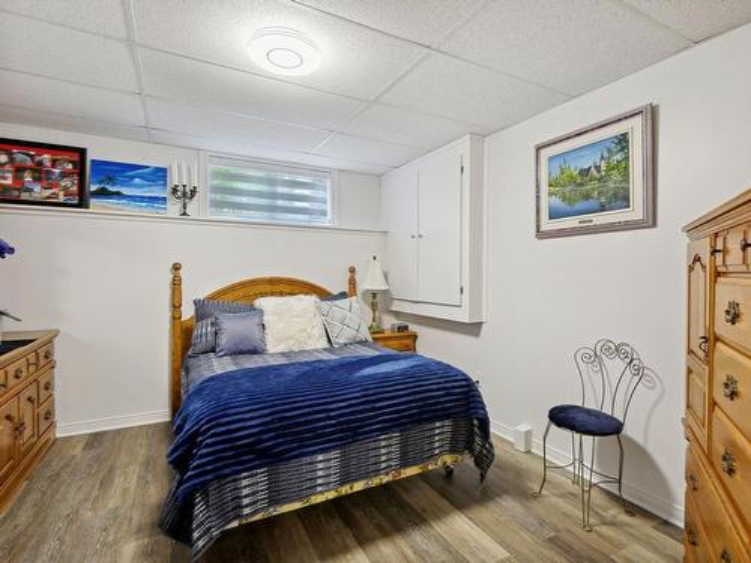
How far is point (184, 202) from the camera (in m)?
3.445
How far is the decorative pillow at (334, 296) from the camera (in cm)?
387.8
